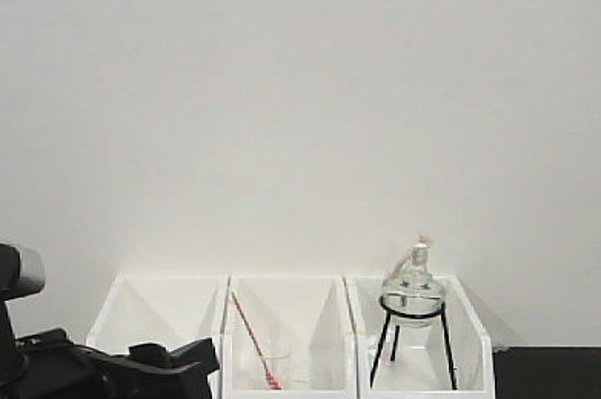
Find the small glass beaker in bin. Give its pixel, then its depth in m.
(277, 370), 0.993 m
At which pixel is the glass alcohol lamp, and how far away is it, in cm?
(414, 296), 94.3 cm
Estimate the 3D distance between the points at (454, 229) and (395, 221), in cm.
7.9
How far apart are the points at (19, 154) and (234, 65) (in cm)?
30.4
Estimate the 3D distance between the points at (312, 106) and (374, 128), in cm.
8.3
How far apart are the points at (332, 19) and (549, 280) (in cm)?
46.1
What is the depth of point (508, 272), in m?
1.04
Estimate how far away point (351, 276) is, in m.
1.03
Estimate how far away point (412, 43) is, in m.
0.92
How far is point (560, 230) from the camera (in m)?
1.02
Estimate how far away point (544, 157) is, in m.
0.99
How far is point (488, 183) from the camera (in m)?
0.99
